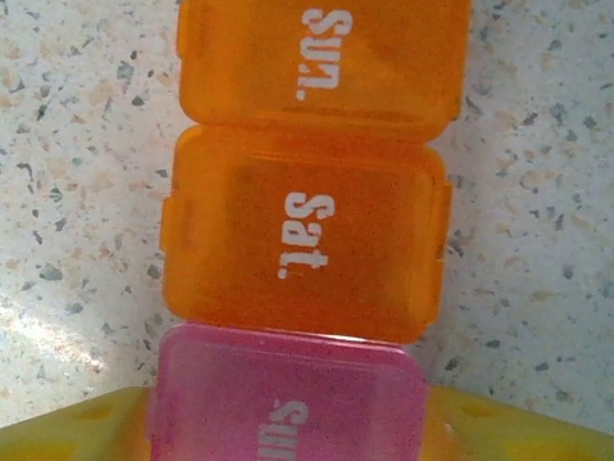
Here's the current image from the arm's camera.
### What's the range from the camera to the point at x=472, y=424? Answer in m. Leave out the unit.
0.075

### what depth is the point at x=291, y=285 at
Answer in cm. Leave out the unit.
7.1

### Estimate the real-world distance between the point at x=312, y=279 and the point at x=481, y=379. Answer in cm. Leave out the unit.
4.6

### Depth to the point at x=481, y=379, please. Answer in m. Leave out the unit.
0.096

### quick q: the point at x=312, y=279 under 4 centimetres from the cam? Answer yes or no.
No.

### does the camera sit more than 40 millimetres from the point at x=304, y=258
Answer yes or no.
Yes.

